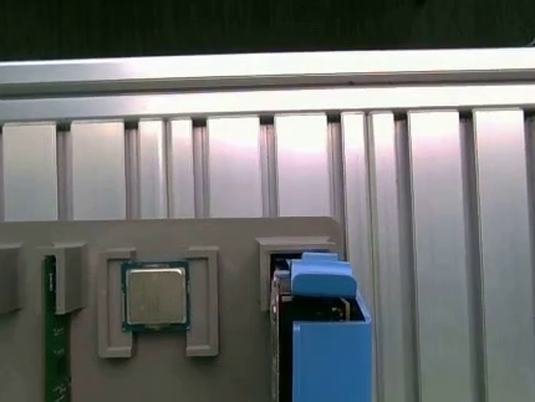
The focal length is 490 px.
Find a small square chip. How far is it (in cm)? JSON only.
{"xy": [153, 286], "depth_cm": 26.3}
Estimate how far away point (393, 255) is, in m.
0.289
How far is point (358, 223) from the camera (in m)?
0.288
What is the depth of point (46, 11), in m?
1.082
